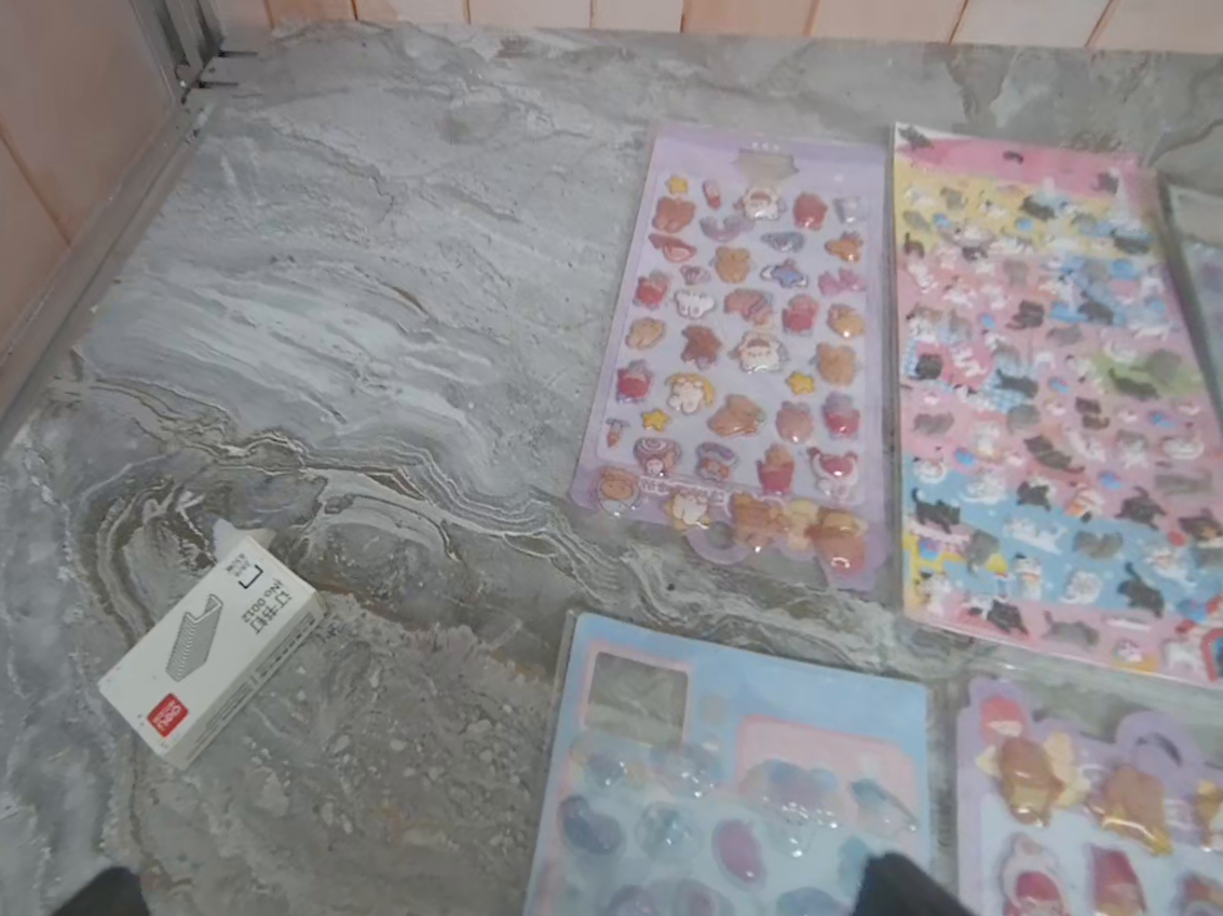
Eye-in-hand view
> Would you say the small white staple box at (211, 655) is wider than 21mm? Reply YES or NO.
YES
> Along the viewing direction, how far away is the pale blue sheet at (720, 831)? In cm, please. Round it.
About 18cm
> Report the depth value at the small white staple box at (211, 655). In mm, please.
About 200mm
